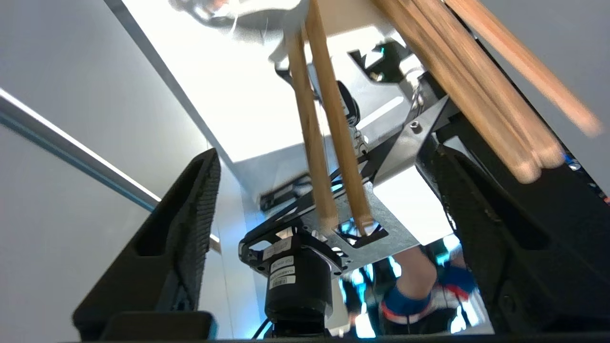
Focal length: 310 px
- Could you check if the point at (410, 201) is closer to the camera than 270 mm? (yes/no)
- No
- Checking: how far is the point at (353, 262) from my camera right now?
- 421 mm
- For this image, determine the depth of the point at (360, 258).
- 417 mm
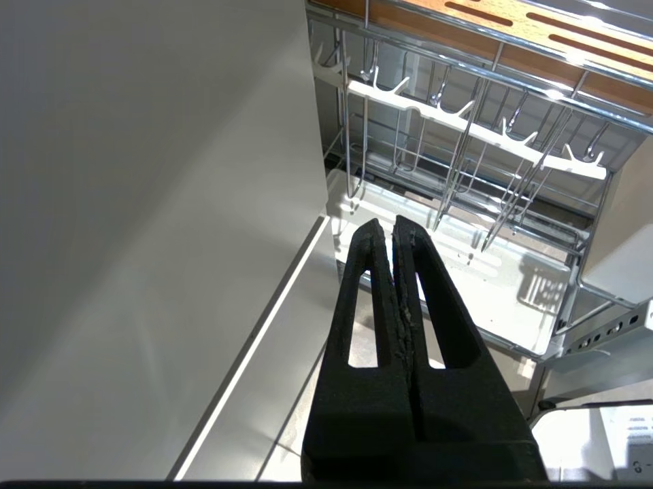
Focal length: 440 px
- Could you check if the point at (185, 365) is closer to the camera than 200 mm? (yes/no)
- No
- Checking: how far is the point at (84, 439) from my camera right now?
- 235 mm
- For this image, determine the depth of the point at (128, 443).
- 282 mm
